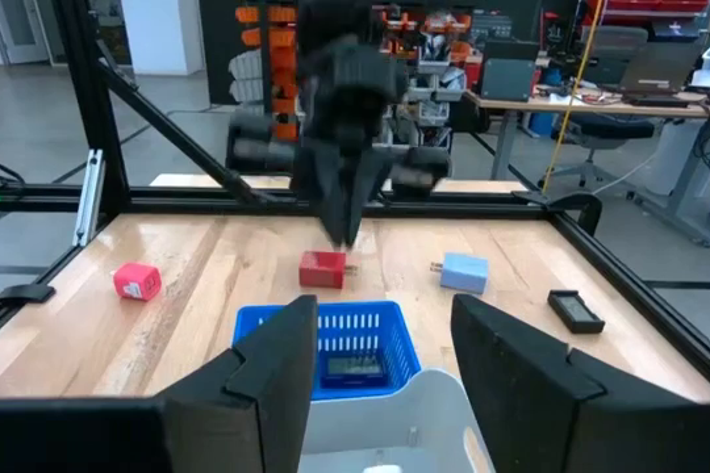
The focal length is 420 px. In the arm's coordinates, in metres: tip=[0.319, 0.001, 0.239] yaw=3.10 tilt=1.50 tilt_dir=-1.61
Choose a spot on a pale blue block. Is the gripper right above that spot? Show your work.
Pale blue block: at (464, 276)
Where the gripper would land: below the image
Offset right in the image ~ 0.139 m
Offset up in the image ~ 0.356 m
Image right, in the arm's axes = (cos(yaw), sin(yaw)) = (cos(3.10), sin(3.10)) = (-0.999, 0.042)
Image up, in the arm's axes = (-sin(yaw), cos(yaw)) = (-0.042, -0.999)
Move = offset right * image right + offset up * image up = 0.139 * (-0.999, 0.042) + 0.356 * (-0.042, -0.999) = (-0.154, -0.350) m
New position = tip + move = (0.319, 0.001) + (-0.154, -0.350) = (0.165, -0.349) m
Distance to move = sqrt((-0.154)**2 + (-0.350)**2) = 0.382 m
Lined up (within 0.02 m)? 0.382 >= 0.02, so no
